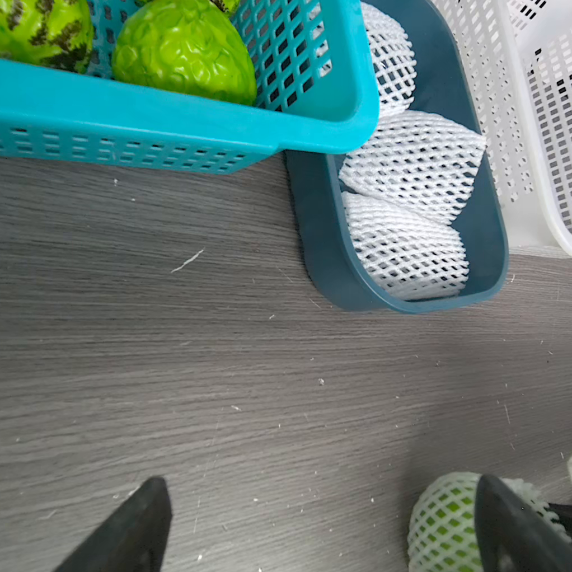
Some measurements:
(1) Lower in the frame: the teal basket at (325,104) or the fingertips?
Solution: The fingertips
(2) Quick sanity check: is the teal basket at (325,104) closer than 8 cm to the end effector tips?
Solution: No
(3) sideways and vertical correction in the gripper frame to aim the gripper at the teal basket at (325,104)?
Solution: Right 0.6 cm, up 7.9 cm
